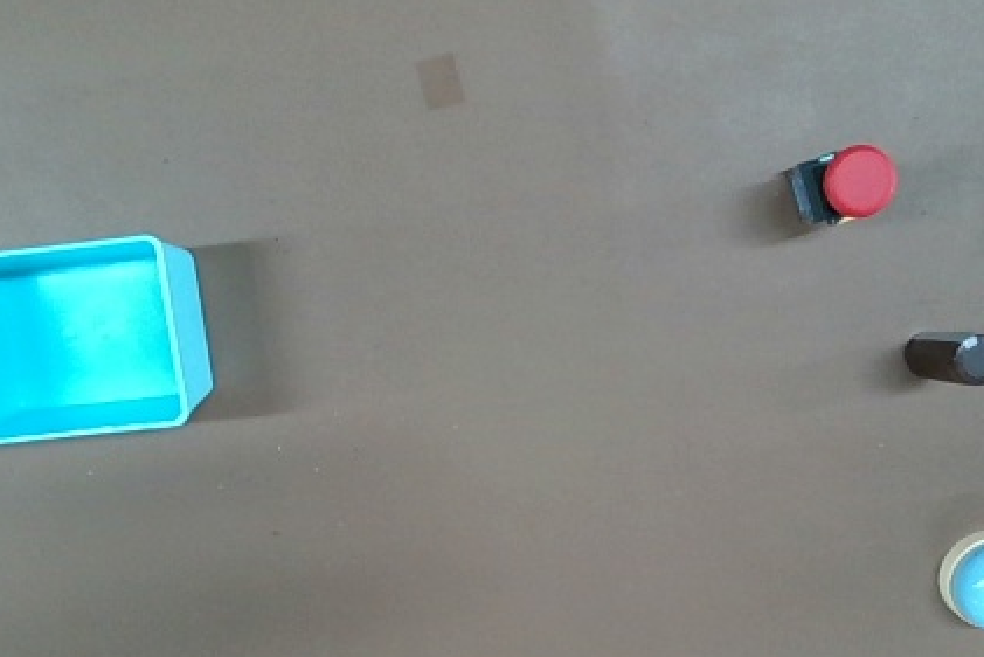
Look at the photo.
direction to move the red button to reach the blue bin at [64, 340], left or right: left
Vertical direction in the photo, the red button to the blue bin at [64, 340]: down.
